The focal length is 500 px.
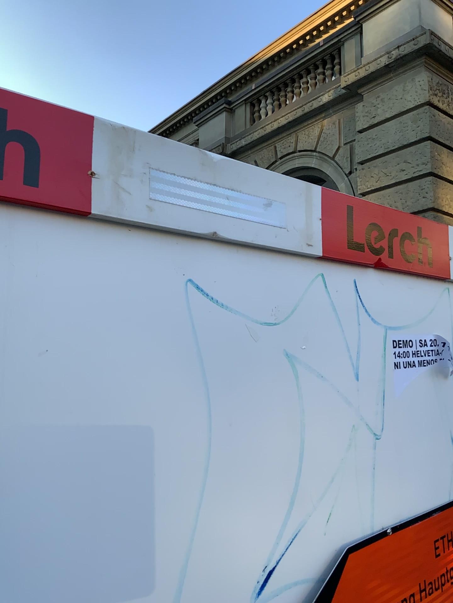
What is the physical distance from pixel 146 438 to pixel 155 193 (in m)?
0.38

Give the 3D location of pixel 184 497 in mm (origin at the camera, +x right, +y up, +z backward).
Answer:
(-66, -319, -794)

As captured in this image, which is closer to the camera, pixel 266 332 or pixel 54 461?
pixel 54 461

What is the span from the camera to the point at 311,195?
103cm

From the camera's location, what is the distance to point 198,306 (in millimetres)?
854

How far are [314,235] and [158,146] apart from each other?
0.39 m

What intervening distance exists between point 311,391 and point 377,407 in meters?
0.22

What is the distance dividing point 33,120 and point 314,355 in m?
0.66

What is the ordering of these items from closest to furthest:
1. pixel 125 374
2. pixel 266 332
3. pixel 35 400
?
pixel 35 400 < pixel 125 374 < pixel 266 332

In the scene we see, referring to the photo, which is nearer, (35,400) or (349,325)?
(35,400)

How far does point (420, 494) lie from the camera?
1.19 metres

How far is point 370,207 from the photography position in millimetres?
1153

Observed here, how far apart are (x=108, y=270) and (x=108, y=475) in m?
0.30

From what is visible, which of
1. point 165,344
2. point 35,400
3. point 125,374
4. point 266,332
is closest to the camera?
point 35,400

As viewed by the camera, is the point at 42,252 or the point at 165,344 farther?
the point at 165,344

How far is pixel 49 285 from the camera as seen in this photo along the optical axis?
699mm

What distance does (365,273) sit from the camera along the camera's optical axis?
1.16m

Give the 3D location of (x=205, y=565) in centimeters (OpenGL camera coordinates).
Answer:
(-3, -44, -81)

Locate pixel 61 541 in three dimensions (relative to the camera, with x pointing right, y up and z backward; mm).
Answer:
(-219, -330, -671)

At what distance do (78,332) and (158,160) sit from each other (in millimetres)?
296

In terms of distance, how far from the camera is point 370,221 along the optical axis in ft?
3.80

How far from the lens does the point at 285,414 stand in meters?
0.95

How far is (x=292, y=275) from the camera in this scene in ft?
3.29
